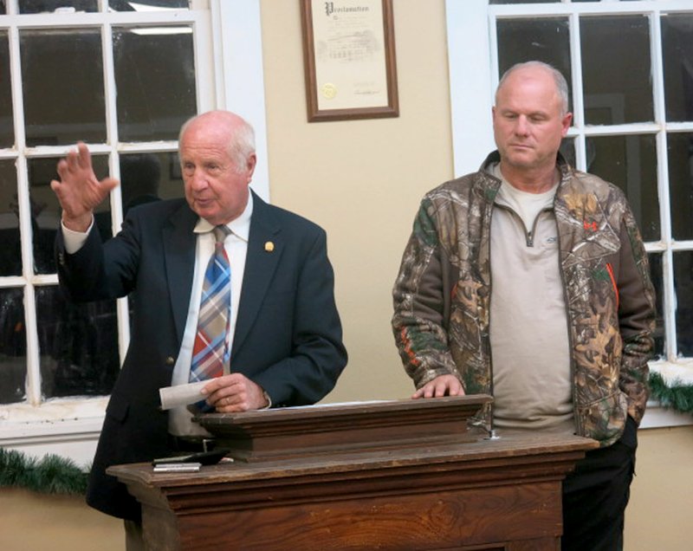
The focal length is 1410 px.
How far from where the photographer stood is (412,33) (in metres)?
4.73

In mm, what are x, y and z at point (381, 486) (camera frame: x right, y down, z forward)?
(72, 432, 2881)

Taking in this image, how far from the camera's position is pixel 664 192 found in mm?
5062

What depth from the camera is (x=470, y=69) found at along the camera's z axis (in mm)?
4738

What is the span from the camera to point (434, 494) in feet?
9.58

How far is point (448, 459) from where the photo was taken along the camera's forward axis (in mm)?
2891

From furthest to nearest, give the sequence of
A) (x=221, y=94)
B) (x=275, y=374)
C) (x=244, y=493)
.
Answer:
(x=221, y=94)
(x=275, y=374)
(x=244, y=493)

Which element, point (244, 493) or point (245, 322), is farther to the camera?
point (245, 322)

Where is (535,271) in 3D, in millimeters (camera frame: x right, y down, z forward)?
(516, -11, 3832)

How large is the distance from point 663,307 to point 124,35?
214cm

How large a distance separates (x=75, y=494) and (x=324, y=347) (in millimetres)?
1332

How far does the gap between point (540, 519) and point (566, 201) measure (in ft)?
3.84

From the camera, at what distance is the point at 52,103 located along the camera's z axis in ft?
15.4

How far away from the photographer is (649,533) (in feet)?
16.2

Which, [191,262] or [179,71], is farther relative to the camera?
[179,71]

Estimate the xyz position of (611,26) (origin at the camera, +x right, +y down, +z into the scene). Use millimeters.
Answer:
(946, -891, 5027)

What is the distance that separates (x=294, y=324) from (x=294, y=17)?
4.52 ft

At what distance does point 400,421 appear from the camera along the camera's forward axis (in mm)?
3066

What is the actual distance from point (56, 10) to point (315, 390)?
1.82m

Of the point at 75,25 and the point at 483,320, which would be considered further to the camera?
the point at 75,25

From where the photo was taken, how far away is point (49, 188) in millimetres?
4688

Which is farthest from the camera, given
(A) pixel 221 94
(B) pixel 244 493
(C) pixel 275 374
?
(A) pixel 221 94

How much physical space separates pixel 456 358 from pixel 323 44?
134cm
